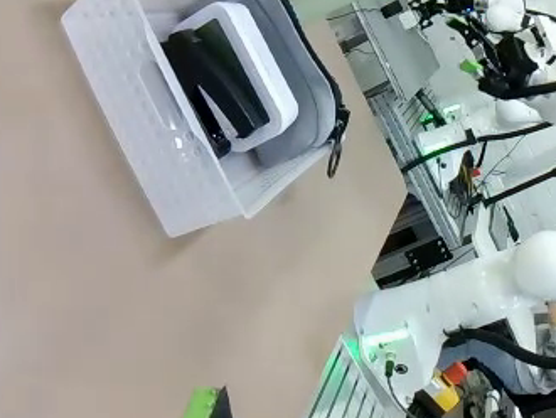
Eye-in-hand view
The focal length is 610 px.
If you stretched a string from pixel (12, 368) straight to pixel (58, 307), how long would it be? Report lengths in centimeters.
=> About 5.4cm.
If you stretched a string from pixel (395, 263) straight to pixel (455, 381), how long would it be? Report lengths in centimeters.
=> About 97.2cm.
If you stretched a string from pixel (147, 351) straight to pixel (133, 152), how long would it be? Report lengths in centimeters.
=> About 14.7cm.
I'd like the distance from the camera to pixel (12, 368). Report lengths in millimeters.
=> Approximately 302mm.
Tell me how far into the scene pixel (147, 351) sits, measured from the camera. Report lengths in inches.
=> Close to 15.6in.
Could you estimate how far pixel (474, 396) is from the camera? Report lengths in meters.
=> Roughly 1.170m.
